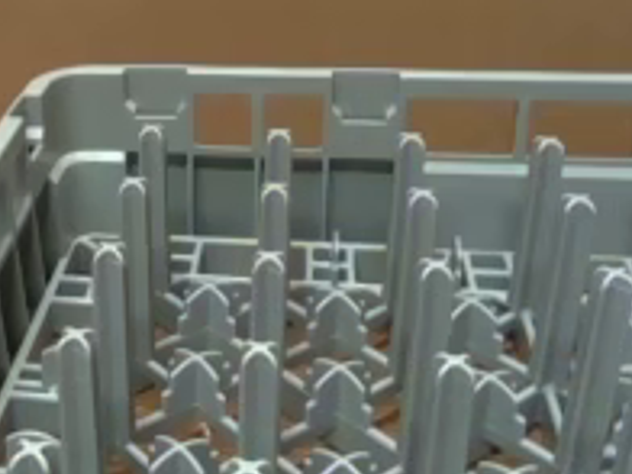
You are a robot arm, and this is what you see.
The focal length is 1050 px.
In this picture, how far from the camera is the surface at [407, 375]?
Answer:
0.423 metres
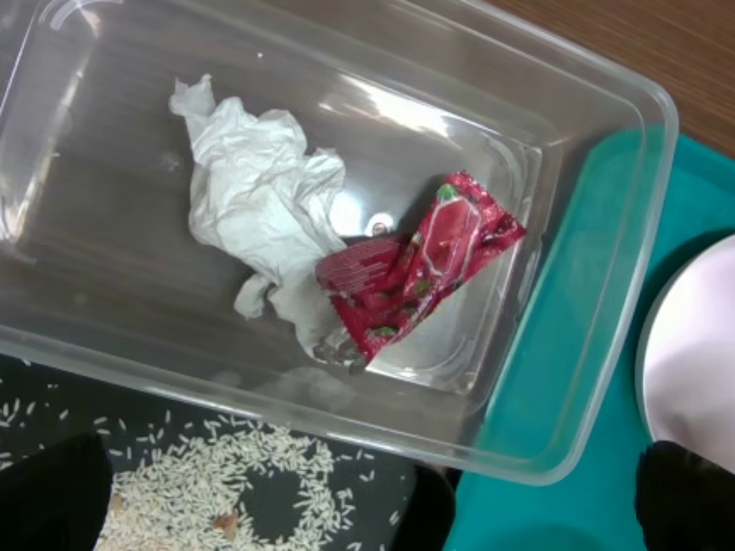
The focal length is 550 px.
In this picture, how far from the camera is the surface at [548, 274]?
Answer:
0.328 metres
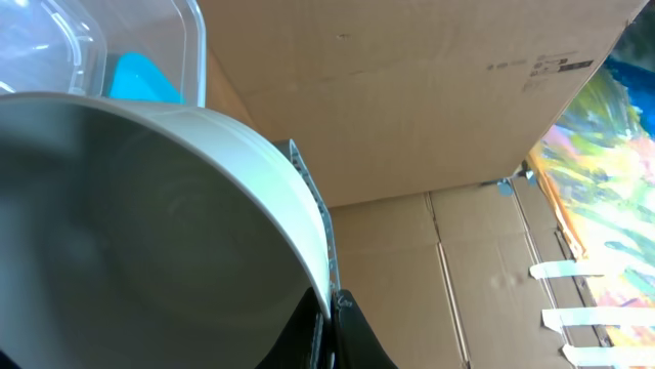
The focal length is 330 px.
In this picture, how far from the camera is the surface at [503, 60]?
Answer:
0.683 metres
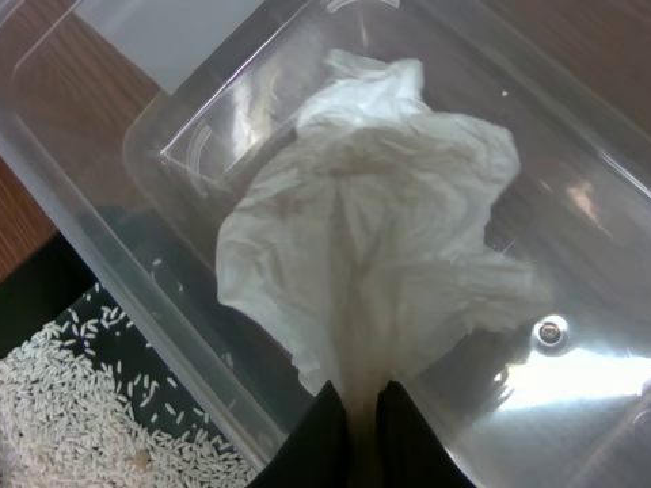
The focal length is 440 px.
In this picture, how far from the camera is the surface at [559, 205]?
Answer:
0.205 metres
